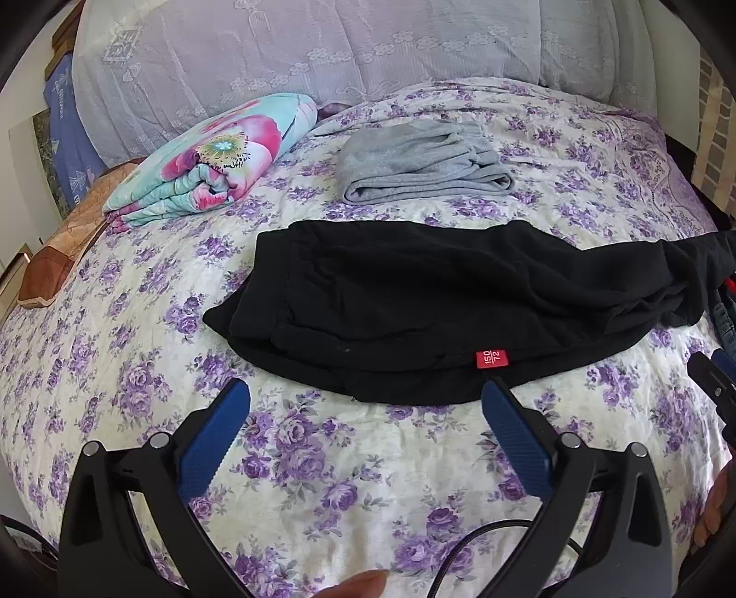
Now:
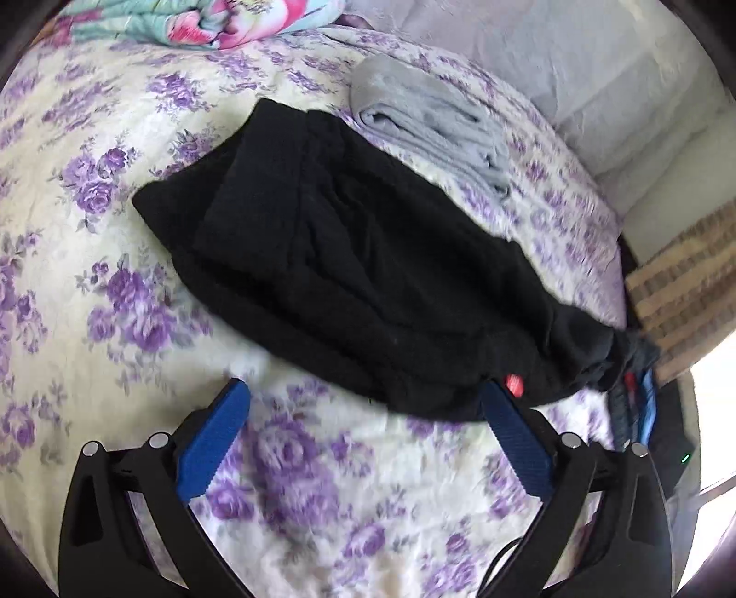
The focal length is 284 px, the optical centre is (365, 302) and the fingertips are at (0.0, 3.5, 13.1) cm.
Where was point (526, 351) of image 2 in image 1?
[509, 321]
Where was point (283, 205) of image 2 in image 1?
[274, 296]
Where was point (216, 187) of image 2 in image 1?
[243, 299]
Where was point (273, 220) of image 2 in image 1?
[268, 306]
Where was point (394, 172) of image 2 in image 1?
[361, 234]
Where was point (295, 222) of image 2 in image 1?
[278, 303]
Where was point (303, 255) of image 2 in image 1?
[285, 319]
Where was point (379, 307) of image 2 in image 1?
[337, 333]
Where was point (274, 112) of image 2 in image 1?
[266, 240]
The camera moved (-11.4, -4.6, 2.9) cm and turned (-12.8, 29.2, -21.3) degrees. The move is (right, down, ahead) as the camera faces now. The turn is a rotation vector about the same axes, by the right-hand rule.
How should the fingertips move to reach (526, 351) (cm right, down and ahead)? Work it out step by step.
Same point in image 1: (509, 321)
Lens distortion: large, but it has little effect on this depth
With the camera's turn undone = (509, 321) rotated by (12.8, -29.2, 21.3) degrees = (352, 279)
Shift in x = 352 - 526 = -174 px
Pixels from centre = 352 - 365 = -13 px
Depth = (focal length * move right - pixels from centre * move ahead) / shift = (284 * (-11.4) - (-13) * 2.9) / (-174) = (-3237.6 - (-37.7)) / (-174) = -3199.9 / (-174) = 18.4 cm
Right of the camera: about 12.0 cm
Down from the camera: about 3.6 cm
From the fingertips = (right, down, depth) - fingertips = (12.0, 3.6, 18.4) - (0.0, 3.5, 13.1) = (12.0, 0.1, 5.3) cm
Between the fingers? no
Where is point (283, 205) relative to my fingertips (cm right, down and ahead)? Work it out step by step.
Same point in image 1: (274, 296)
Lens distortion: small
With the camera's turn undone = (274, 296) rotated by (12.8, -29.2, 21.3) degrees = (82, 132)
Shift in x = 82 - 283 = -201 px
Pixels from centre = 82 - 365 = -283 px
Depth = (focal length * move right - pixels from centre * move ahead) / shift = (284 * (-11.4) - (-283) * 2.9) / (-201) = (-3237.6 - (-820.7)) / (-201) = -2416.9 / (-201) = 12.0 cm
Right of the camera: about -3.7 cm
Down from the camera: about -4.4 cm
From the fingertips = (right, down, depth) - fingertips = (-3.7, -4.4, 12.0) - (0.0, 3.5, 13.1) = (-3.7, -7.9, -1.1) cm
Between the fingers? no
